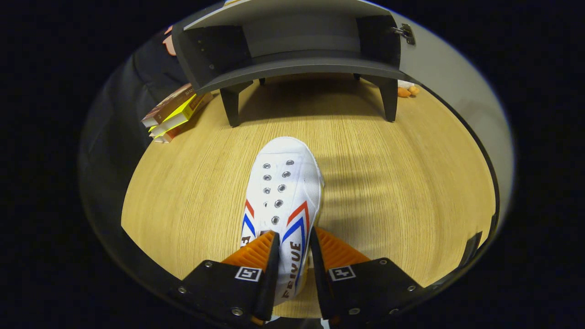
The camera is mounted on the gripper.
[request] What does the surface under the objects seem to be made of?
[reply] It seems to be made of light-coloured wood or a wood-look material.
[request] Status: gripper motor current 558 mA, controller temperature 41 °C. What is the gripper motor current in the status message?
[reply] 558 mA
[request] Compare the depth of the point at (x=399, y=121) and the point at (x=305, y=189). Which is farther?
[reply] the point at (x=399, y=121)
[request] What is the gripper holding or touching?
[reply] The gripper has a white shoe with red and blue stripes between its fingers.
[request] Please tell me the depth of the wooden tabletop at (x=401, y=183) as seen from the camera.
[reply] roughly 0.179 m
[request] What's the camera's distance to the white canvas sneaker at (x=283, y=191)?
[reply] roughly 0.150 m
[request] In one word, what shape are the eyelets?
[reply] Round
